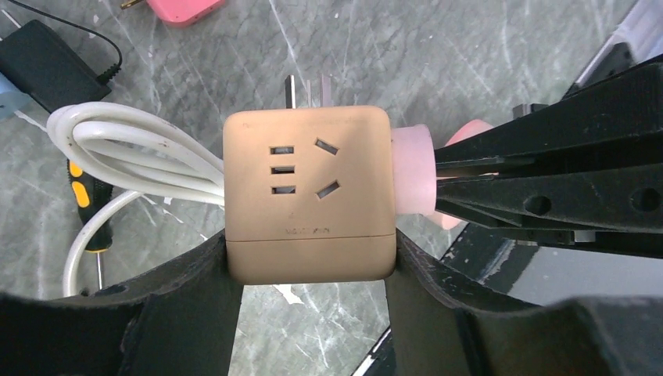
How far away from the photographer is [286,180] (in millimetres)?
106

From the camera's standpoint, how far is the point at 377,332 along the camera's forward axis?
35.8cm

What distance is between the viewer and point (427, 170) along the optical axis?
0.117 meters

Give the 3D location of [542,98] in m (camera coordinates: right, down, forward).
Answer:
(0.242, -0.105, 0.383)

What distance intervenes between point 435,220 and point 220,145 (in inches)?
8.92

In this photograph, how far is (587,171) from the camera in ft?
0.426

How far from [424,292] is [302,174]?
0.050m

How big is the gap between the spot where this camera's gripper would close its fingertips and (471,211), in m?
0.089

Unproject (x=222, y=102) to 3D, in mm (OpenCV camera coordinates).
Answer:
(-84, -68, 262)

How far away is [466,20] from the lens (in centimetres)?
32.8

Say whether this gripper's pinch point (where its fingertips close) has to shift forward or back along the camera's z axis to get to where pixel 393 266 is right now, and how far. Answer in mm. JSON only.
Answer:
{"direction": "back", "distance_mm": 35}

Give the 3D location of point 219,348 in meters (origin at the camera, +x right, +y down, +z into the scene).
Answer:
(-0.036, 0.051, 0.108)

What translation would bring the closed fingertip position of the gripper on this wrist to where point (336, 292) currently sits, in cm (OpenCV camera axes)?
(1.2, 8.3, 18.2)

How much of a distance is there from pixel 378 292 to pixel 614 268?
0.396m

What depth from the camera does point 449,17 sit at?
1.052ft

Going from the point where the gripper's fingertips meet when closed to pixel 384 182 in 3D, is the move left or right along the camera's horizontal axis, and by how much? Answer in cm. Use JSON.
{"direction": "right", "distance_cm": 2.3}

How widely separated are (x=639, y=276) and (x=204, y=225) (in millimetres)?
646

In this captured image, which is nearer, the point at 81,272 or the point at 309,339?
the point at 81,272

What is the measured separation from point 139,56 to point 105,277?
166 millimetres

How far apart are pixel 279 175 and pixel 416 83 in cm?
25.4

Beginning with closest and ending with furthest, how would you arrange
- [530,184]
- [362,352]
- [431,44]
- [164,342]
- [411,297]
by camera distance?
1. [164,342]
2. [411,297]
3. [530,184]
4. [431,44]
5. [362,352]

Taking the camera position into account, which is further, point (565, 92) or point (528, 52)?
point (565, 92)

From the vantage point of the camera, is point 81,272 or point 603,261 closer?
point 81,272

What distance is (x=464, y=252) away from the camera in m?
0.381

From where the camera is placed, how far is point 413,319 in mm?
93

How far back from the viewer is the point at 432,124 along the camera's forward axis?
1.100 ft

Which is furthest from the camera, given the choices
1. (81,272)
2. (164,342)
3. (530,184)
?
(81,272)
